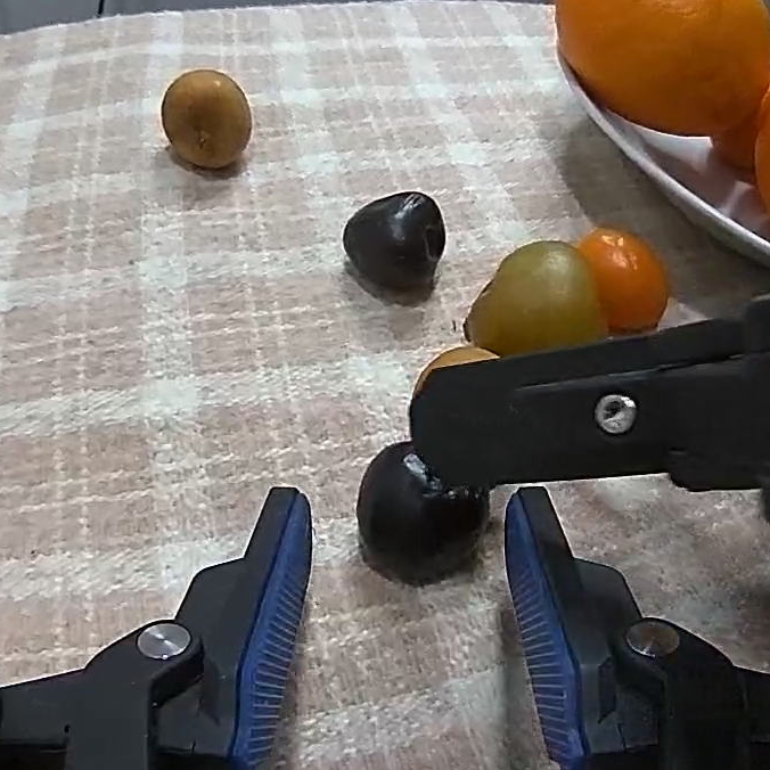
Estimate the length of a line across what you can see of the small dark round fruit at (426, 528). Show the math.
Real span ≈ 2.4 cm
Opposite edges: (360, 485), (466, 554)
Apparent span = √((466 − 360)² + (554 − 485)²) = 126 px
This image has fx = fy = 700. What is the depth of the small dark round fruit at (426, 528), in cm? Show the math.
Depth = focal length × real span ÷ apparent span = 700 × 2.4 ÷ 126 = 13.3 cm
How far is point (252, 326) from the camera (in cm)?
16.7
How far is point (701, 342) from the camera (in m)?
0.076
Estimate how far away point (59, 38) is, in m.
0.241
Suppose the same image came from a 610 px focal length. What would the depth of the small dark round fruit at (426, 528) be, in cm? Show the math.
Depth = focal length × real span ÷ apparent span = 610 × 2.4 ÷ 126 = 11.6 cm
